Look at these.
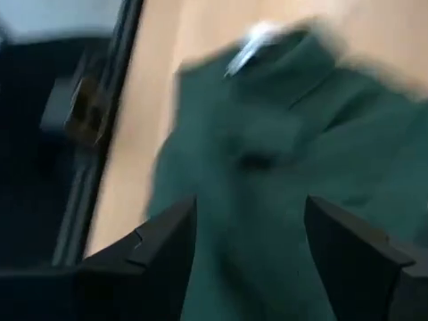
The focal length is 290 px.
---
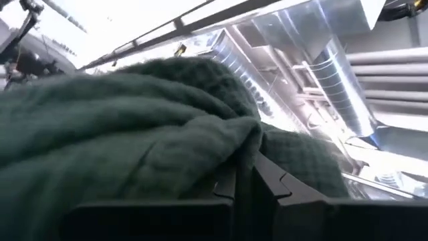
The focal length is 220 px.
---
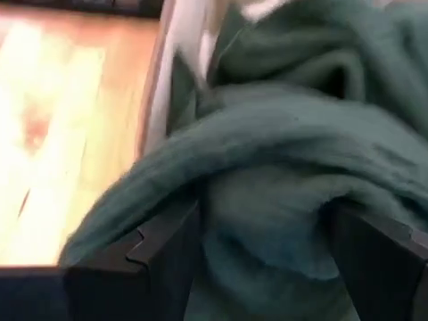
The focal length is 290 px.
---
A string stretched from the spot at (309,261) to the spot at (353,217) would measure 2.8 cm.
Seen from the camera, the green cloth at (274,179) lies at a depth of 9.5 cm.
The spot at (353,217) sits 8.0 cm from the camera.
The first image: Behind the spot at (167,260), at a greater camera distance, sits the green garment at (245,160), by 17.8 cm.
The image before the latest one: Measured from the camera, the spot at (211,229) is 3.4 cm away.
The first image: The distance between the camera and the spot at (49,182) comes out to 29.5 cm.
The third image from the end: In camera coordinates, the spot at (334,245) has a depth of 8.1 cm.
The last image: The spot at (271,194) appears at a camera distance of 9.4 cm.
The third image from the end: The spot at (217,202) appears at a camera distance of 22.7 cm.
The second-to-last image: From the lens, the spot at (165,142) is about 7.3 cm away.
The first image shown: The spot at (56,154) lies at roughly 29.9 cm from the camera.
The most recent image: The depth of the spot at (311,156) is 9.0 cm.
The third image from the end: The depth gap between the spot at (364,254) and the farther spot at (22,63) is 27.6 cm.
